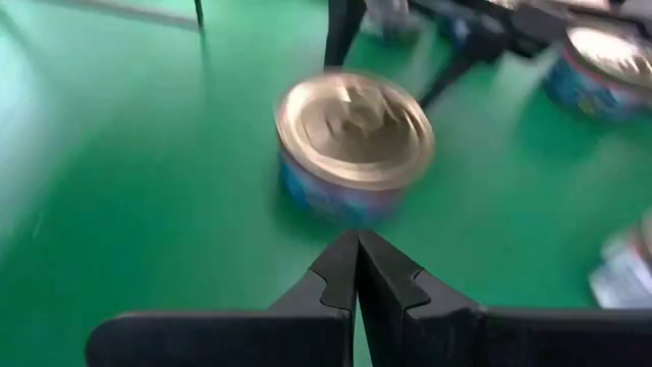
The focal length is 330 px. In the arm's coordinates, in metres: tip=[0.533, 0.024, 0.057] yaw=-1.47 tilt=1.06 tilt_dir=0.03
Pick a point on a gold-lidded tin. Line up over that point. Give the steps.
Gold-lidded tin: pixel (355, 143)
Where the gripper would land: (335, 311)
Gap right in the picture ~ 0.005 m
Gap up in the picture ~ 0.070 m
Picture right, in the arm's axes = (cos(yaw), sin(yaw)) = (cos(-1.47), sin(-1.47)) = (0.101, -0.995)
Picture up, in the arm's axes = (-sin(yaw), cos(yaw)) = (0.995, 0.101)
Move = gap right * picture right + gap up * picture up = 0.005 * (0.101, -0.995) + 0.070 * (0.995, 0.101) = (0.070, 0.002) m
Goal = tip + move = (0.533, 0.024) + (0.070, 0.002) = (0.603, 0.026) m
Length of the move = sqrt(0.070**2 + 0.002**2) = 0.070 m
Lined up to begin with (within 0.02 m)? 0.070 >= 0.02, so no
